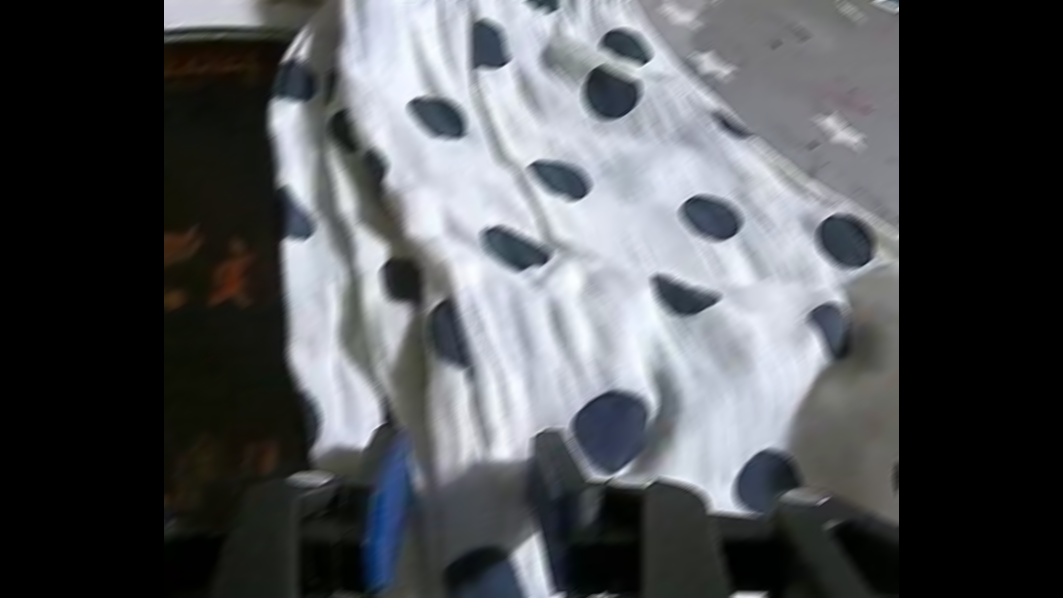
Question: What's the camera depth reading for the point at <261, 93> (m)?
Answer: About 0.242 m.

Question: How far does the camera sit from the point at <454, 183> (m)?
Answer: About 0.228 m.

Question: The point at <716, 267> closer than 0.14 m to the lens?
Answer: No.

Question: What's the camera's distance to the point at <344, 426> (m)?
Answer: About 0.171 m.

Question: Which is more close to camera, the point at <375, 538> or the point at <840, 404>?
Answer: The point at <375, 538>.

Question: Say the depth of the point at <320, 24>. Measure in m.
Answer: About 0.254 m.

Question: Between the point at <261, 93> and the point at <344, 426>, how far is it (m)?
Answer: About 0.128 m.

